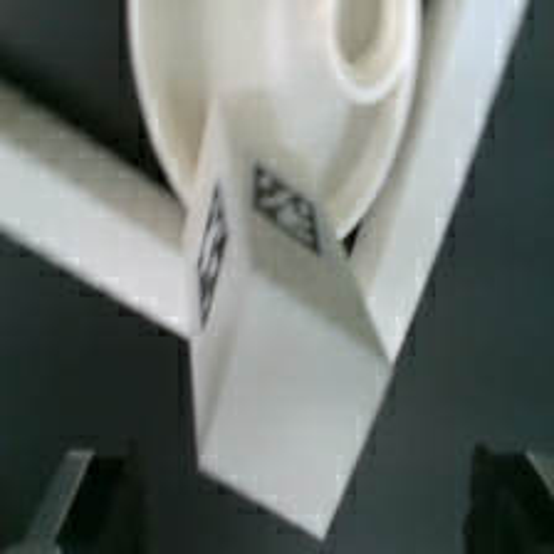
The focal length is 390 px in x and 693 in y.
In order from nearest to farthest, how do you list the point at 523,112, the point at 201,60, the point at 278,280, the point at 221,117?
the point at 278,280
the point at 221,117
the point at 201,60
the point at 523,112

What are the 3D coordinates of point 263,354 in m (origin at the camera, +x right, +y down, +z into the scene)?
(-0.004, 0.011, 0.090)

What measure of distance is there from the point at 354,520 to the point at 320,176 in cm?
12.9

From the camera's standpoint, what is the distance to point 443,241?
0.641ft

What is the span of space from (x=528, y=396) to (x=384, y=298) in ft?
0.37

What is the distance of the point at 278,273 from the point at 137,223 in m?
0.09

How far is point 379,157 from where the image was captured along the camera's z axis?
16.1 centimetres

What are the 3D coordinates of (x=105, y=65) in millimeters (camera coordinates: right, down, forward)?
(-75, -50, 167)

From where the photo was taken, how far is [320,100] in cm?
16.6

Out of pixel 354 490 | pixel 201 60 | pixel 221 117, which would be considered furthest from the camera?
pixel 354 490

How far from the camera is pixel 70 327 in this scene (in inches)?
7.76

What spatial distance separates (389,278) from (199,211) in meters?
0.08

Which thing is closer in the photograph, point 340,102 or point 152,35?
point 152,35

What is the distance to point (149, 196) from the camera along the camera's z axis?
0.17 metres

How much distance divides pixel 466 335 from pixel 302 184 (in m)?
0.12

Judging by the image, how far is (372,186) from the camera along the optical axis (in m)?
0.16

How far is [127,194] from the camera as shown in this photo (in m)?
0.17

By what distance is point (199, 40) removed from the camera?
0.516 feet

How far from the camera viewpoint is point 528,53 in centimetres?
17.5

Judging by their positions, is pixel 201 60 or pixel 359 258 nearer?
pixel 201 60

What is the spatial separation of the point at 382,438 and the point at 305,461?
139 mm

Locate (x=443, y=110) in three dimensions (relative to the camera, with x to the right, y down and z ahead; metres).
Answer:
(0.062, -0.035, 0.150)

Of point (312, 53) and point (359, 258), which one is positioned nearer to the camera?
point (312, 53)
